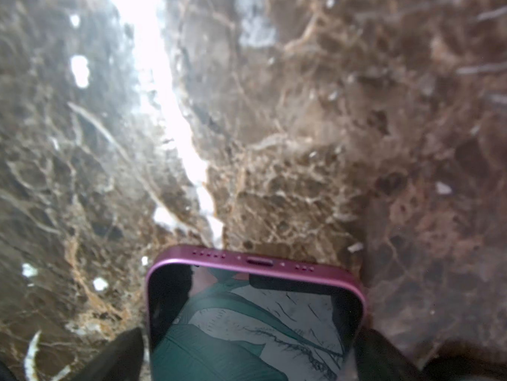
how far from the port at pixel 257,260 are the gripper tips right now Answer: 3.6 centimetres
